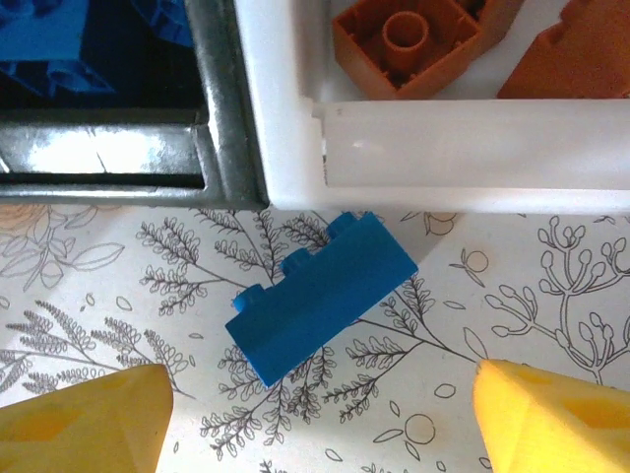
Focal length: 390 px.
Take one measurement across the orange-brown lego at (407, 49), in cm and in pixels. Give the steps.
Actual size: about 5.0 cm
Edges: (335, 49), (486, 49)
Size in pixels = 486 - 335 = 151 px
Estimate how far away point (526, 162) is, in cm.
8.3
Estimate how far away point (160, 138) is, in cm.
9.0
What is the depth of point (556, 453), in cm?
6.3
